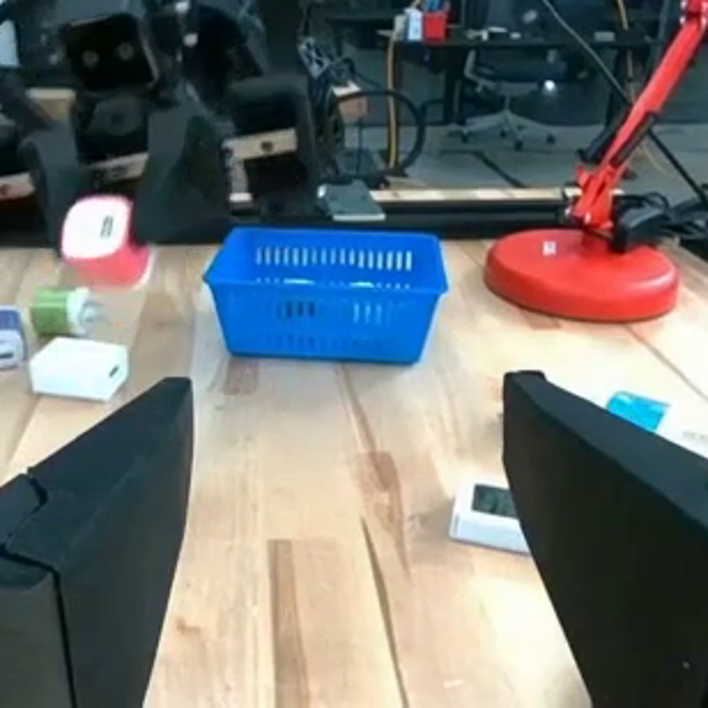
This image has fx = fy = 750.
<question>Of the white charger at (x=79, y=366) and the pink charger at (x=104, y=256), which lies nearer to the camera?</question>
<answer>The pink charger</answer>
